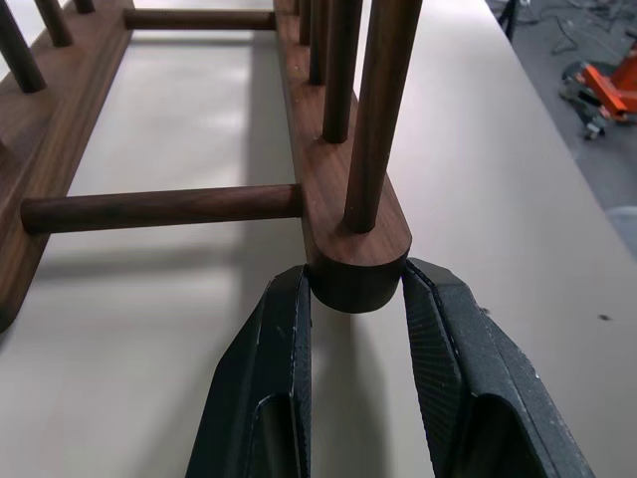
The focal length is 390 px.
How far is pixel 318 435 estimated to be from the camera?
0.089 metres

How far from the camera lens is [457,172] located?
151 millimetres

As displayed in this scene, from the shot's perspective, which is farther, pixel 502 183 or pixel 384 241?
pixel 502 183

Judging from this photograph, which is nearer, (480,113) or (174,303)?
(174,303)

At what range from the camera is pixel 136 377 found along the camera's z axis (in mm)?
93

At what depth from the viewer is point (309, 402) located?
0.241ft

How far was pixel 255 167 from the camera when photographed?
0.479ft

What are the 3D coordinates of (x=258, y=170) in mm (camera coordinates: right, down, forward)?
(-22, -25, 145)

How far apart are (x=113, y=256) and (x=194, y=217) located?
0.030 metres

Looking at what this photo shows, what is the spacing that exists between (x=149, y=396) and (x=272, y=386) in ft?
0.149

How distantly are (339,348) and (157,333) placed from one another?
0.047 metres

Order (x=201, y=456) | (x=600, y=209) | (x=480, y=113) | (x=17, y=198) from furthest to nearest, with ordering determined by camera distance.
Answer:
(x=480, y=113), (x=600, y=209), (x=17, y=198), (x=201, y=456)

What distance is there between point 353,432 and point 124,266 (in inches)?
3.03

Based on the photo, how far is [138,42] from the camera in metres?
0.205

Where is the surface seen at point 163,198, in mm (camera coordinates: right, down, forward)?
(-41, -11, 105)

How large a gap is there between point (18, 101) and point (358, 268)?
127mm

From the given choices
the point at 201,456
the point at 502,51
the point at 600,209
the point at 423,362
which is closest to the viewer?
the point at 201,456

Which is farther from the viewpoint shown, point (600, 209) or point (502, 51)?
point (502, 51)

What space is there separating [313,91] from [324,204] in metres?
0.058

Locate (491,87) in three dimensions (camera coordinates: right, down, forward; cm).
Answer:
(8.8, -7.7, 19.8)

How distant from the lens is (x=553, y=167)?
0.158 metres

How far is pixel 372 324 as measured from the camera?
0.350 feet

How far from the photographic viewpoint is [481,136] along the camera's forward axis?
0.552 ft
